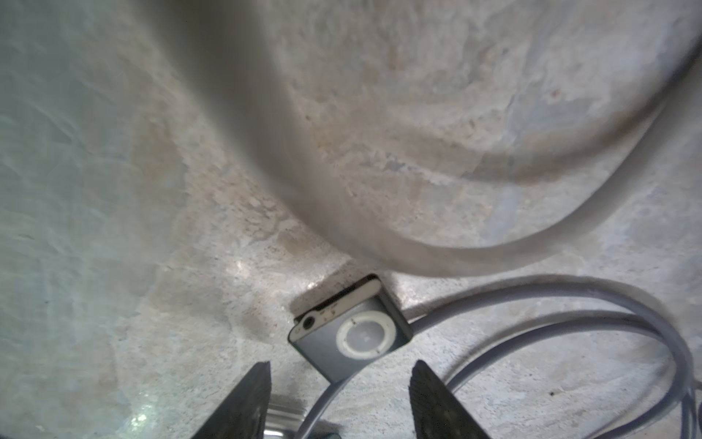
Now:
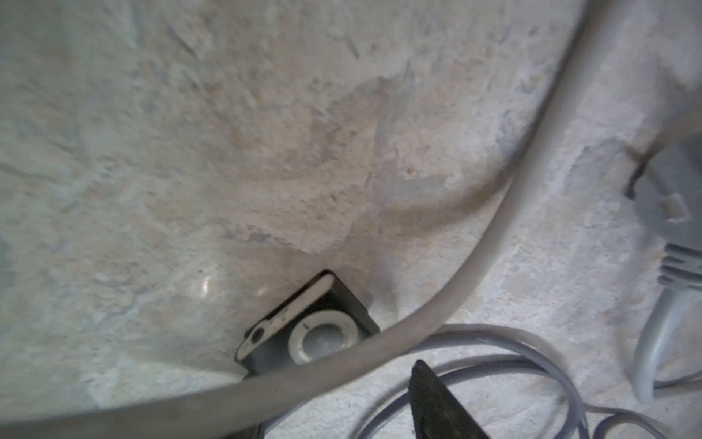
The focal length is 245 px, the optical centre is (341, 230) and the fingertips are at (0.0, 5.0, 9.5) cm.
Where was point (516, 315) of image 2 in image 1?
[635, 266]
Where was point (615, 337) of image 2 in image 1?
out of view
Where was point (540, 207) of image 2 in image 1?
[691, 138]
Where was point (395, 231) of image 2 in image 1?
[525, 163]
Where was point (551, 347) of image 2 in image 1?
[665, 308]
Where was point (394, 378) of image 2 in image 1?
[492, 326]
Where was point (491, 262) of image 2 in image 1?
[619, 202]
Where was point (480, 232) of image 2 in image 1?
[615, 166]
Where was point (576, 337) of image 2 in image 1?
[696, 298]
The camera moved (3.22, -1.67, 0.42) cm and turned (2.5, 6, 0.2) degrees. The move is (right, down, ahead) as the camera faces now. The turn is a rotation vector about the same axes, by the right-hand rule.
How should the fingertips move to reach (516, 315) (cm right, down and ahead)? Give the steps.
Same point in image 1: (635, 266)
Lens distortion: small
Corrected for the turn = (635, 266) rotated by (-2.5, -6, -0.2) degrees = (581, 272)
Shift in x = 581 - 516 = 65 px
Pixels from centre = 581 - 341 = 240 px
Depth = (focal length * move right - pixels from centre * move ahead) / shift = (245 * 3.22 - 240 * 0.42) / 65 = (788.9 - 100.8) / 65 = 688.1 / 65 = 10.6 cm
Right of the camera ≈ 7.6 cm
Down from the camera ≈ 3.4 cm
Offset = (right, down, depth) - fingertips = (7.6, 3.4, 10.6) - (0.0, 5.0, 9.5) = (7.6, -1.6, 1.1) cm
Would the fingertips close on that exact spot? no
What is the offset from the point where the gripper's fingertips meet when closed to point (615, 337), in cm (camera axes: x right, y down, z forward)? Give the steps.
Same point in image 1: out of view, so can't triangulate
Depth by eye ≈ 12.8 cm
Right of the camera ≈ 14.4 cm
Down from the camera ≈ 5.2 cm
Offset = (right, down, depth) - fingertips = (14.4, 5.2, 12.8) - (0.0, 5.0, 9.5) = (14.4, 0.2, 3.3) cm
Would the fingertips close on that exact spot? no
